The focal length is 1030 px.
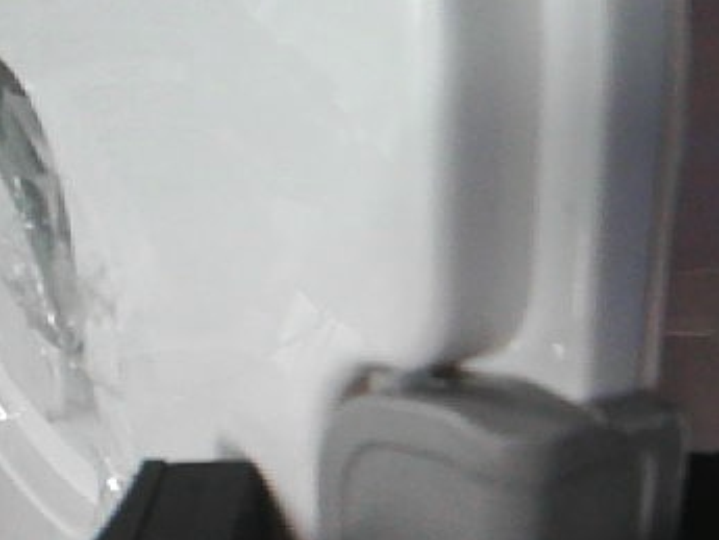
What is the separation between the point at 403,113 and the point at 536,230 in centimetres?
1.5

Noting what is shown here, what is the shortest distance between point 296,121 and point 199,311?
2.8cm

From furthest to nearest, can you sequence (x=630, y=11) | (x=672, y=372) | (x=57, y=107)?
(x=57, y=107), (x=672, y=372), (x=630, y=11)

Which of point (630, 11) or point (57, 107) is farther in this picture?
point (57, 107)

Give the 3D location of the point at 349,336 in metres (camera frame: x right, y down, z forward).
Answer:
(-0.001, 0.006, 0.097)

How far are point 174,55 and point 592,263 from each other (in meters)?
0.054

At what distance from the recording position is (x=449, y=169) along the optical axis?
0.270ft

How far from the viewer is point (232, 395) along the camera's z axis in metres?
0.116

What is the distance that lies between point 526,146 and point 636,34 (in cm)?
1.2

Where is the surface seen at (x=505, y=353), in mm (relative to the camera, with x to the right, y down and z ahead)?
(13, 7, 89)

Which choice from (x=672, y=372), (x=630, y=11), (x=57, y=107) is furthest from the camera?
(x=57, y=107)

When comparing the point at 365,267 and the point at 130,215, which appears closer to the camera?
the point at 365,267

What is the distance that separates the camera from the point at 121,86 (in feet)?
0.375

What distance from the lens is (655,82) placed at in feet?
0.258

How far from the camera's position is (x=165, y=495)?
0.332 ft

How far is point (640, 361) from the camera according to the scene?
0.086 meters

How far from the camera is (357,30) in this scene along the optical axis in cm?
8.6

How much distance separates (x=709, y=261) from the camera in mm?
110

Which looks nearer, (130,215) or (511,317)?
(511,317)

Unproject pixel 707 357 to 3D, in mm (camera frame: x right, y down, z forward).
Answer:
(40, 10, 116)

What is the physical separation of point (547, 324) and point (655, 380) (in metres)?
0.011

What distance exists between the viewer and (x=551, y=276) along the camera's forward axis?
0.281 feet
